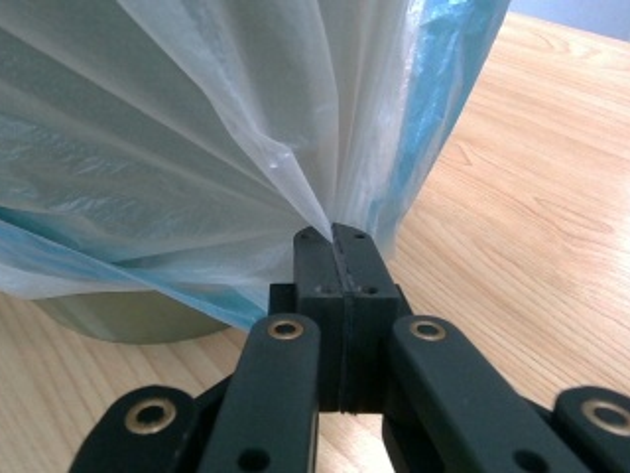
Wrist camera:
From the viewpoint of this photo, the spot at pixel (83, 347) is 16.6 centimeters away.
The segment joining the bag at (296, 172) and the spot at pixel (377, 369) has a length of 4.9 centimeters.
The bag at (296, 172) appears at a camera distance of 10.3 centimeters.
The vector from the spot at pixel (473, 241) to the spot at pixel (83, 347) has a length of 17.5 centimeters.
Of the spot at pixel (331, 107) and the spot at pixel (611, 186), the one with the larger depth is the spot at pixel (611, 186).
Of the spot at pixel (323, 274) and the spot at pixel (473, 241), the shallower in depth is the spot at pixel (323, 274).
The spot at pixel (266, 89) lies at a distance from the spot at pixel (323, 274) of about 4.2 centimeters.
